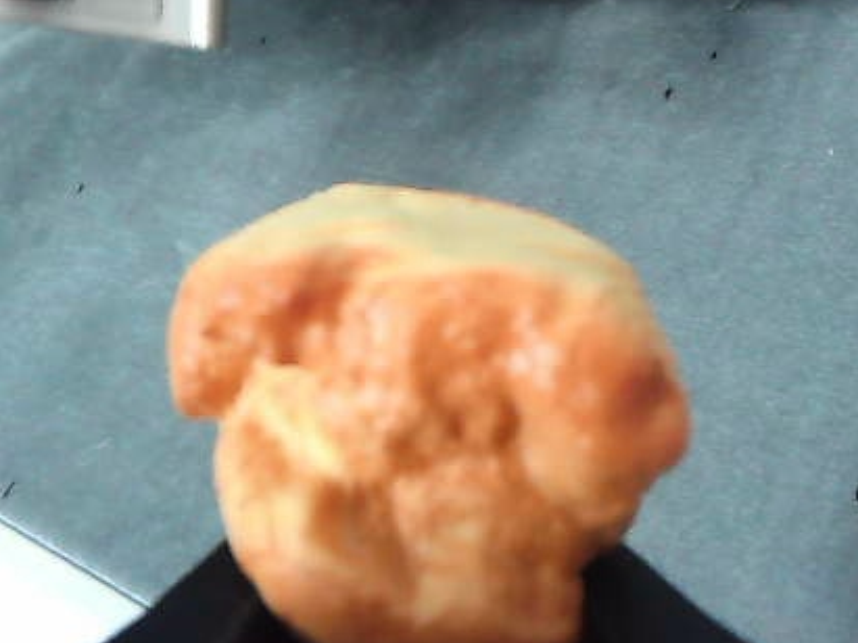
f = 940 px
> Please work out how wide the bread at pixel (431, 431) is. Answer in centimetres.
5 cm
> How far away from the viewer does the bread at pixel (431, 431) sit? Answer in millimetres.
78 mm
